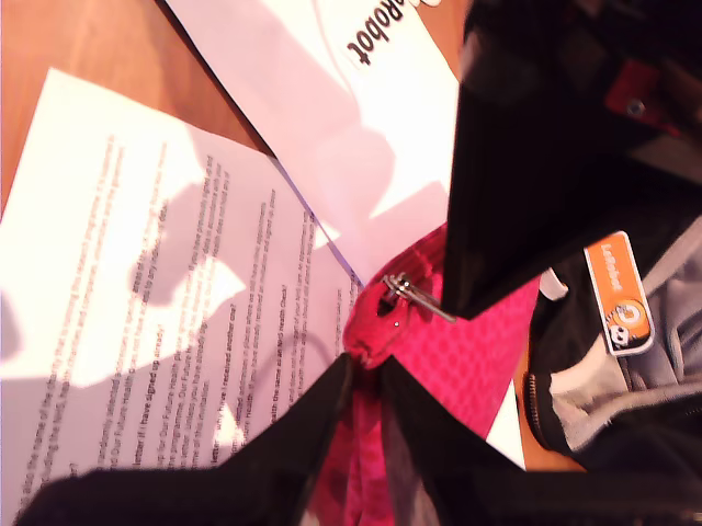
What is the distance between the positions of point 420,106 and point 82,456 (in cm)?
29.1

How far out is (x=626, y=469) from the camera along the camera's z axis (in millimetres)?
338

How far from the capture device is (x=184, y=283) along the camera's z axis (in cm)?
21.1

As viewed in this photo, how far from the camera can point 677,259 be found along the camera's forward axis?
1.317ft

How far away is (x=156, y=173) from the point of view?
21.7 centimetres

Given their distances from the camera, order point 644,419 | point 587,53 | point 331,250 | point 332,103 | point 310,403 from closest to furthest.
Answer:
point 587,53 → point 310,403 → point 331,250 → point 332,103 → point 644,419

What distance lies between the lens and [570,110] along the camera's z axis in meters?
0.080

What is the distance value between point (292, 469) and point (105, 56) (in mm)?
211

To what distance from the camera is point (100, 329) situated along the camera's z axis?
0.186 meters

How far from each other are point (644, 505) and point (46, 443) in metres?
0.180

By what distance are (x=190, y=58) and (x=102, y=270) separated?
0.382 ft

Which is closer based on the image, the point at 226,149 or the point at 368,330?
the point at 368,330

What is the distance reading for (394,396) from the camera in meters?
0.104

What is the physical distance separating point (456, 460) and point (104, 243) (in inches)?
6.60

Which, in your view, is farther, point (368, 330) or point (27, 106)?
point (27, 106)

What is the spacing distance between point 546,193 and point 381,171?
21.2cm

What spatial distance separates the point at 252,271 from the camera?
0.766 ft

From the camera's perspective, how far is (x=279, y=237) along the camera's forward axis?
0.813ft

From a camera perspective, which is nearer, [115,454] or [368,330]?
[368,330]

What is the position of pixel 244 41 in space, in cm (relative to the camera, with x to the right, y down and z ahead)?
(-6.1, -12.0, 26.7)

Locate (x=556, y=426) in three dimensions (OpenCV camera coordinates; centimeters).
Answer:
(13.1, 10.6, 32.9)

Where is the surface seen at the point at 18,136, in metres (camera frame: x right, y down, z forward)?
(-0.127, -0.049, 0.186)

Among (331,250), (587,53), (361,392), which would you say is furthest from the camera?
(331,250)
